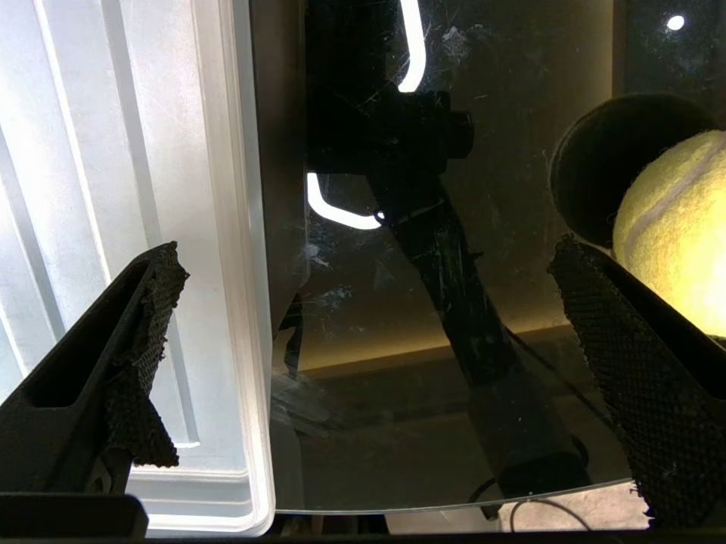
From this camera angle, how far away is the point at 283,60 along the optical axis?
161 millimetres

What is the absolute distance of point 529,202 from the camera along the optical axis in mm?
190

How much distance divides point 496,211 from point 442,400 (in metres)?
0.099

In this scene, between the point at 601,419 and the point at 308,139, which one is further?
the point at 601,419

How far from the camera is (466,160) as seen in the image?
0.181m

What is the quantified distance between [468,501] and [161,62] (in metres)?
0.261

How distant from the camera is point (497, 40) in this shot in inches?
6.38

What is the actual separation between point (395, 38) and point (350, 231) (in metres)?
0.071

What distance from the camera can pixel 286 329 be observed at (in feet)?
0.706

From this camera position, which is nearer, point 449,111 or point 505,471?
point 449,111

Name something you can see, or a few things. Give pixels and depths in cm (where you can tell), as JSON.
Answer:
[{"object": "black glass table", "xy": [480, 302]}, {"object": "clear box", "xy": [65, 190]}, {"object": "tennis ball", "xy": [722, 234], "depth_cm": 13.9}]

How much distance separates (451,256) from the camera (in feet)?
0.658

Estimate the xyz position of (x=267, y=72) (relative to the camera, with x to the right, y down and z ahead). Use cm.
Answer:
(-3.2, -6.7, 16.2)

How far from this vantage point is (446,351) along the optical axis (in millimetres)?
224

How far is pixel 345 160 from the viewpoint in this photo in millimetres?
179

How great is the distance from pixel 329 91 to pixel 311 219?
0.157 ft

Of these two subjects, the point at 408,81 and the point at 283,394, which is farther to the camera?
the point at 283,394

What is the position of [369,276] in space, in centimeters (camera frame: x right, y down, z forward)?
(0.2, 0.2, 20.4)
